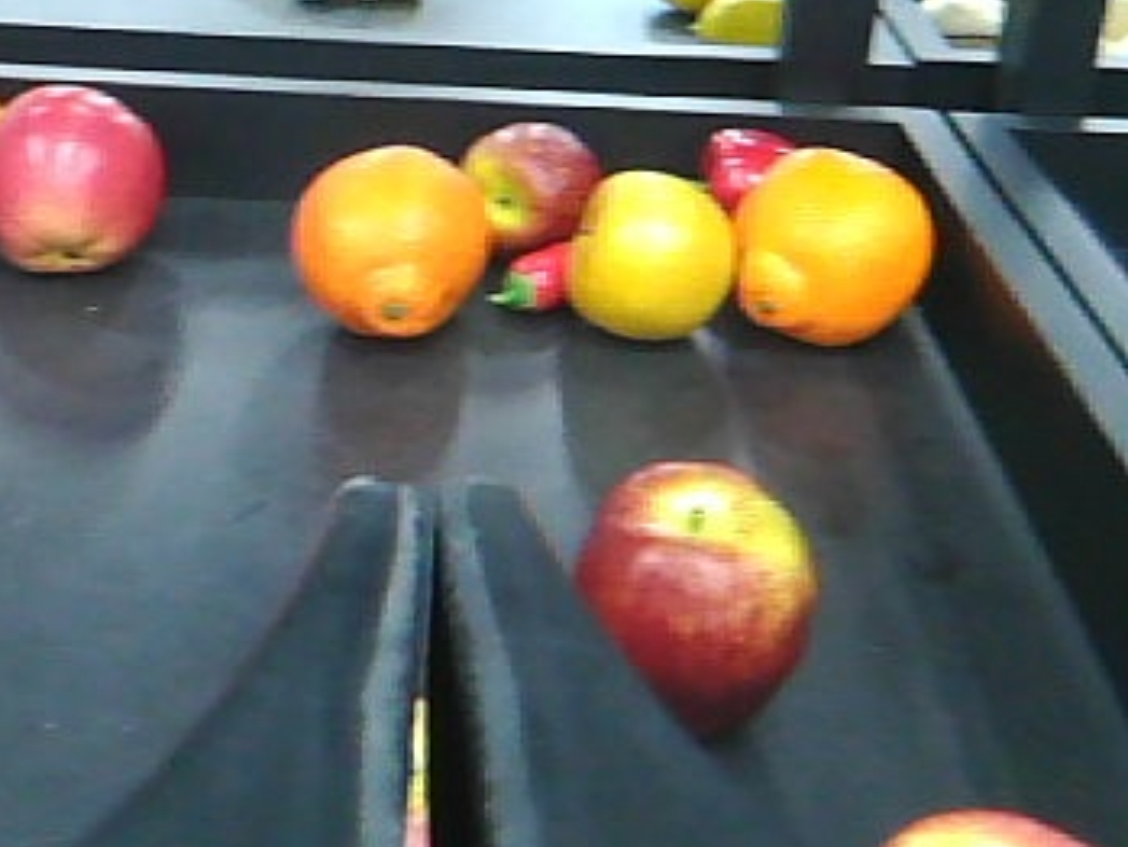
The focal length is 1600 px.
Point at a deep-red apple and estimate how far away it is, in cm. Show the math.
Position in the image: (696, 567)
Edges: (610, 492), (790, 672)
Apparent size = √((790 − 610)² + (672 − 492)²) = 255 px
Physical size ≈ 7.7 cm
Depth = focal length × physical size / apparent size = 1600 × 7.7 / 255 = 48.3 cm
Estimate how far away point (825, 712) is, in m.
0.535
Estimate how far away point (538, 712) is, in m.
0.084
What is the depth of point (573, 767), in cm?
7.9
